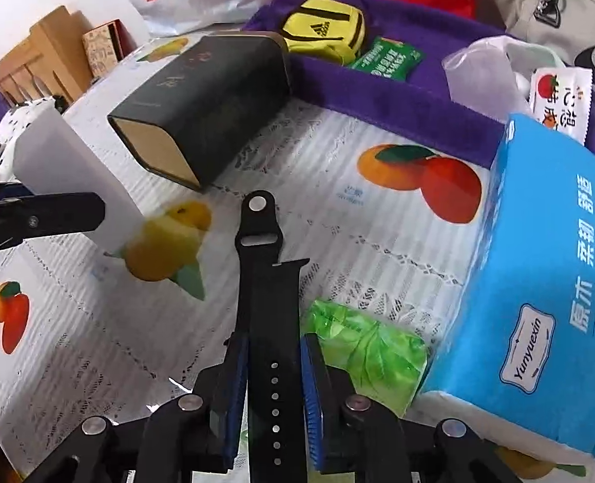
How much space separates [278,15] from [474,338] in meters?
0.340

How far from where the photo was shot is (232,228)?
188 mm

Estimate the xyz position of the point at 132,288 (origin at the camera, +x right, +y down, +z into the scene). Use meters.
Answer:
(-0.101, 0.028, 0.174)

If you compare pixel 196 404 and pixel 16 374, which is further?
pixel 16 374

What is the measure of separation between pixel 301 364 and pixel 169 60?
0.410 metres

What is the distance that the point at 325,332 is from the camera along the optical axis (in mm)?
129

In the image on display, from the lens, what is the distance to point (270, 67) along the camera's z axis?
0.662ft

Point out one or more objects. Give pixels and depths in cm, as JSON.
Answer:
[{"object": "strap", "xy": [268, 319], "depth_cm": 12.8}]

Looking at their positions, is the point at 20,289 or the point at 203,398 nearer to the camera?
the point at 203,398

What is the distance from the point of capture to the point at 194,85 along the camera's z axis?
0.561ft

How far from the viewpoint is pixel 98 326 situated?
0.535 feet

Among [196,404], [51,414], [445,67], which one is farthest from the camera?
[445,67]

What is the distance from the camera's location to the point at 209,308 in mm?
162

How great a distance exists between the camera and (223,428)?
0.068 m

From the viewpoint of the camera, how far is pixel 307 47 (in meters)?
0.231

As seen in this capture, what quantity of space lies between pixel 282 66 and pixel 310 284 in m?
0.163

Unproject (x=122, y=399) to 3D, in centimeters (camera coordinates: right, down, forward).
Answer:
(-9.6, 8.6, 13.9)

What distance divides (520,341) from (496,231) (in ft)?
0.140
